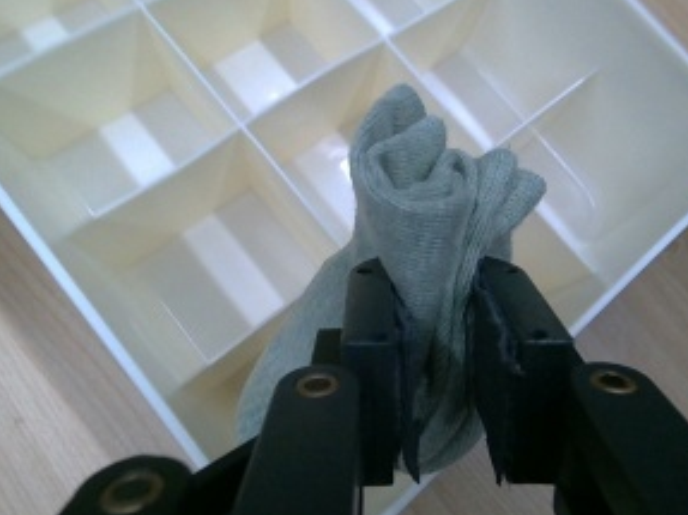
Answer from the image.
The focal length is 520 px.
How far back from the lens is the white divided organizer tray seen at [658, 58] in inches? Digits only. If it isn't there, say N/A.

6.8

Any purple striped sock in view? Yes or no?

No

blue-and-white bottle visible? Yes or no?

No

